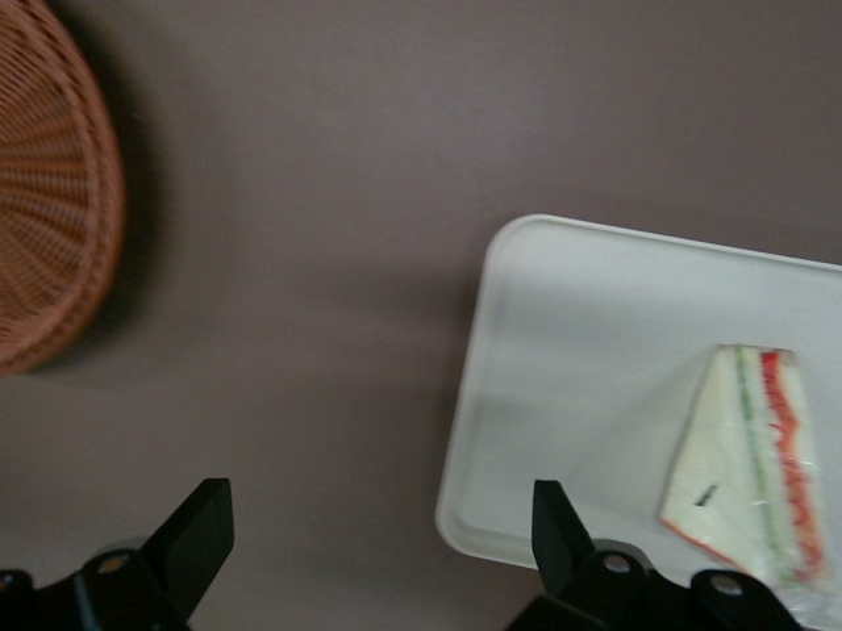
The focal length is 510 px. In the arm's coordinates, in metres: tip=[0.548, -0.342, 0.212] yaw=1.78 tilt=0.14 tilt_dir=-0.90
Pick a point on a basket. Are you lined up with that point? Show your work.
Basket: at (62, 189)
Going straight down, the gripper lands at: (441, 329)
Error right in the picture ≈ -0.266 m
Error up in the picture ≈ 0.101 m
Picture right, in the arm's axes = (cos(yaw), sin(yaw)) = (cos(1.78), sin(1.78)) = (-0.208, 0.978)
Picture up, in the arm's axes = (-sin(yaw), cos(yaw)) = (-0.978, -0.208)
Move = error right × picture right + error up × picture up = -0.266 × (-0.208, 0.978) + 0.101 × (-0.978, -0.208) = (-0.043, -0.281) m
Goal = tip + move = (0.548, -0.342) + (-0.043, -0.281) = (0.505, -0.623) m
Distance to move = √((-0.043)² + (-0.281)²) = 0.284 m
Lined up (within 0.02 m)? 0.284 ≥ 0.02, so no
